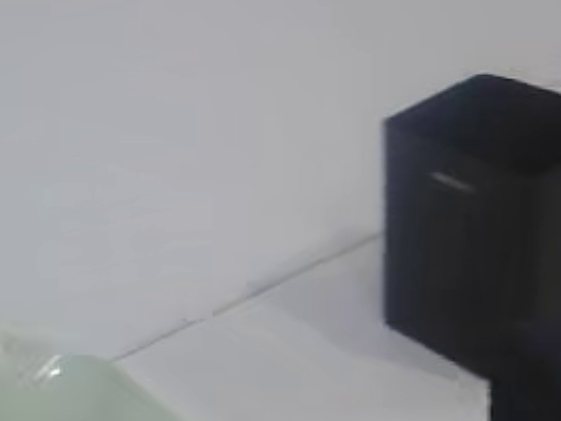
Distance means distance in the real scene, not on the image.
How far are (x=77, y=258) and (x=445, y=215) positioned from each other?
20.2 centimetres

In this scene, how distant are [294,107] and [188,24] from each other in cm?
17.8

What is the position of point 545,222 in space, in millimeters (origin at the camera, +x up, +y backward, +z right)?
(-4, -408, 99)

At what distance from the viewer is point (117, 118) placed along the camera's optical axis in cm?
68.0

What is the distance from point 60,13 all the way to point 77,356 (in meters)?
0.532

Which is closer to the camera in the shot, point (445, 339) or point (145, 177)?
point (445, 339)

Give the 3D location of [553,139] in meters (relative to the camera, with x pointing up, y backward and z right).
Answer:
(0.029, -0.425, 0.107)

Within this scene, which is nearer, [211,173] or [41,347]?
[41,347]

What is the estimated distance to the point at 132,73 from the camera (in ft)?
2.442

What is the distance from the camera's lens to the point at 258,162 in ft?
2.050

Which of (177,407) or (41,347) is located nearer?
(41,347)

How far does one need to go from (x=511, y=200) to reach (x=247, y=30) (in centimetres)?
44.2

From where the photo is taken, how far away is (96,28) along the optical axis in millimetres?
821

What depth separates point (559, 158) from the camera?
1.347 feet

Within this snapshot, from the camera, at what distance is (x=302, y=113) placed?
26.82 inches

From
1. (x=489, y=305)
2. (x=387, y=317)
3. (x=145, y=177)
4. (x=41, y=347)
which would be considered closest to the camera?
(x=41, y=347)

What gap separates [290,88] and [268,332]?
0.897ft

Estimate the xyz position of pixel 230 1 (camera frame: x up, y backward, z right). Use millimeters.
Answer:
(177, -872, -42)

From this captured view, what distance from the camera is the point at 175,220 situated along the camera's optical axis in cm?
56.9

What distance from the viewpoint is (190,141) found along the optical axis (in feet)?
2.127

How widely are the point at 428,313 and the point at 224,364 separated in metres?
0.091

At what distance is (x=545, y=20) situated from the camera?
2.682ft

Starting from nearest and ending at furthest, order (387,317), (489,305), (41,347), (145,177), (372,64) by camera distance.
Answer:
(41,347), (489,305), (387,317), (145,177), (372,64)
